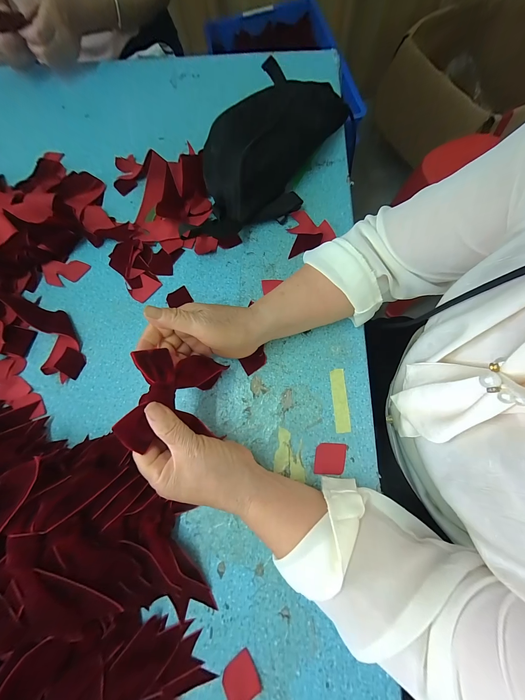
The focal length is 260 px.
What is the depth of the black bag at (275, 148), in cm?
40.4
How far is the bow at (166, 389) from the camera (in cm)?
27.5
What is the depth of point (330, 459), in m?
0.298
